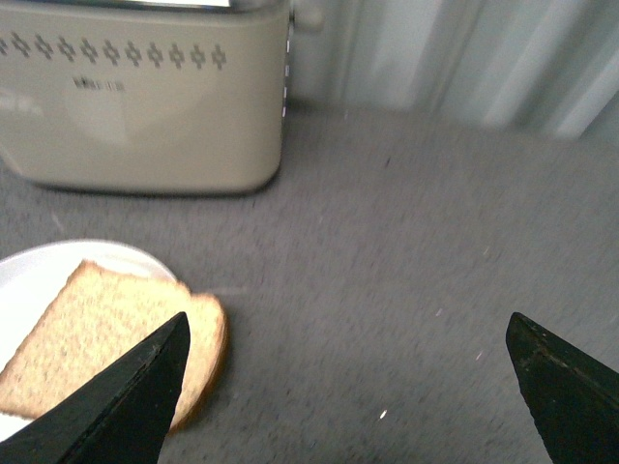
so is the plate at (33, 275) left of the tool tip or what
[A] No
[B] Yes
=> B
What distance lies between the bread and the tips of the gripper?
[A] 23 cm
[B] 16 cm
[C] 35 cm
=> A
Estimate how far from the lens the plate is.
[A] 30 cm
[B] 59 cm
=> A
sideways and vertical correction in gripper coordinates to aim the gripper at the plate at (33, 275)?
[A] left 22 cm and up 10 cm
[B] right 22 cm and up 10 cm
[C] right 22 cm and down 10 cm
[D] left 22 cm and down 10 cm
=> D
